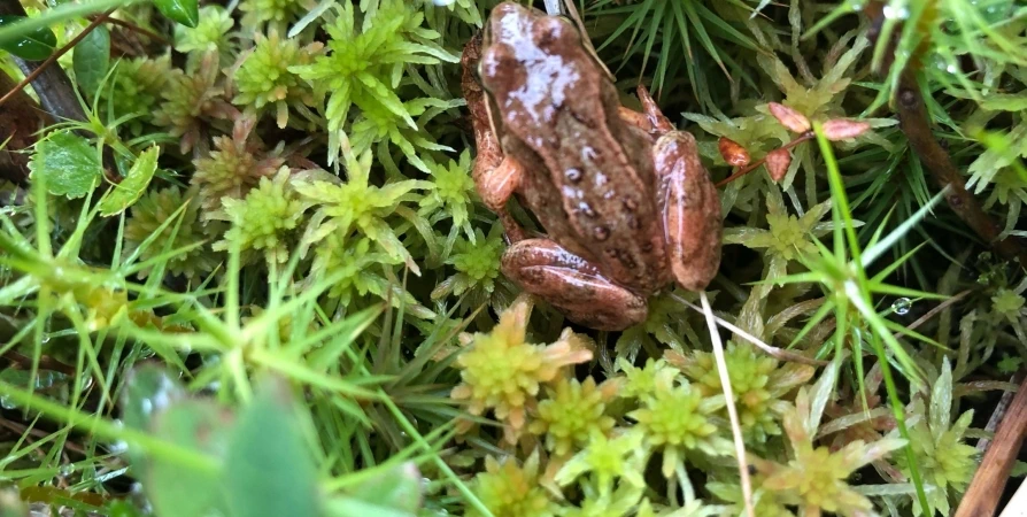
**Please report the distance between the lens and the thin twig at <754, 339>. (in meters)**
0.110 meters

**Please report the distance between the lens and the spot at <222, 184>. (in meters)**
0.126 meters

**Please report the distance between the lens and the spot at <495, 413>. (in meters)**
0.108 meters

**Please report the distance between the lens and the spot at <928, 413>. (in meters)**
0.117 meters

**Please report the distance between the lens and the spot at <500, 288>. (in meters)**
0.127 meters

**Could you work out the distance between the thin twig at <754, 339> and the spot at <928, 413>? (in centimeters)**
3.0 centimeters

